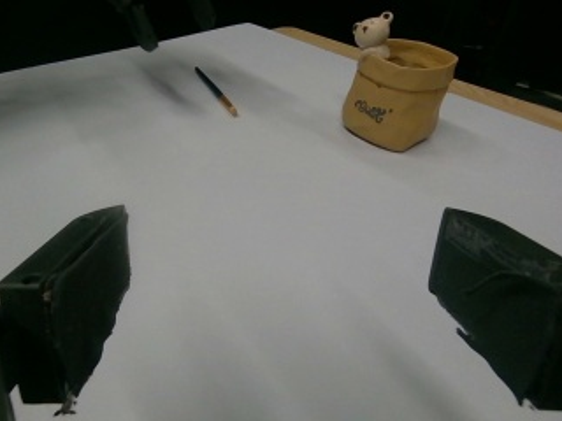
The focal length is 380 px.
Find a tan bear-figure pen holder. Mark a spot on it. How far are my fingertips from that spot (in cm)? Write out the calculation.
Where the fingertips would meet: at (271, 232), depth: about 11.2 cm
Tan bear-figure pen holder: at (401, 83), depth: about 30.6 cm
Forward = object depth - fingertip depth = 30.6 - 11.2 = 19.4 cm
Right of the fingertips: about 12.0 cm
Down from the fingertips: about -10.9 cm
Total distance = sqrt(forward^2 + right^2 + down^2) = sqrt(19.4^2 + 12.0^2 + (-10.9)^2) = 25.3 cm
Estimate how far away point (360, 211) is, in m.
0.284
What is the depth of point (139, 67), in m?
0.531
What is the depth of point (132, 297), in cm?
22.9
